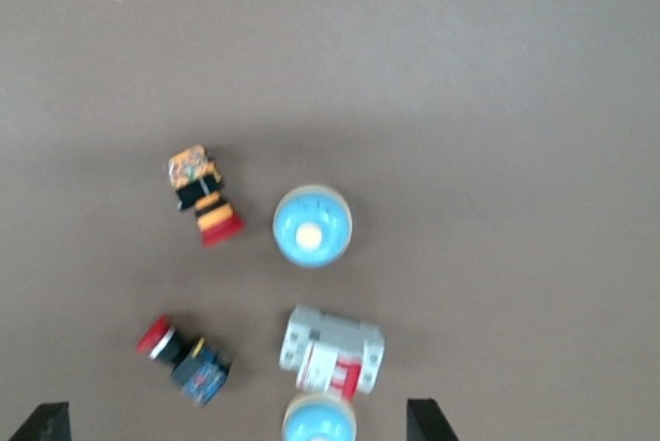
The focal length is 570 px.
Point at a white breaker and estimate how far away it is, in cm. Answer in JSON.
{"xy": [336, 354], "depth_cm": 42.5}
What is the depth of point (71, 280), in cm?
51.2
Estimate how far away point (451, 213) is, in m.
0.459
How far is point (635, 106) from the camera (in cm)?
42.6
